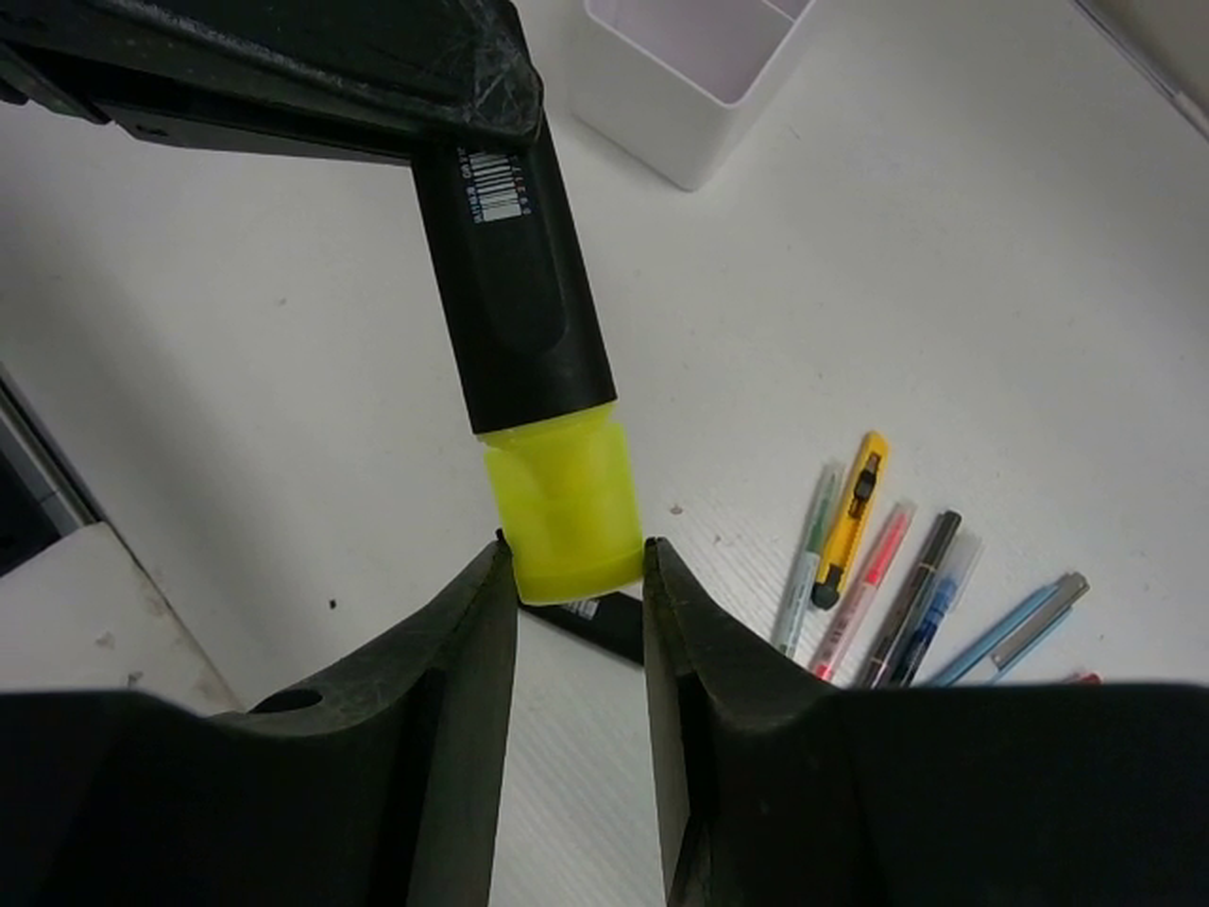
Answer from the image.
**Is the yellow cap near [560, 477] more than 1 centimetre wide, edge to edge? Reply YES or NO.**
YES

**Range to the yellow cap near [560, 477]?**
14 centimetres.

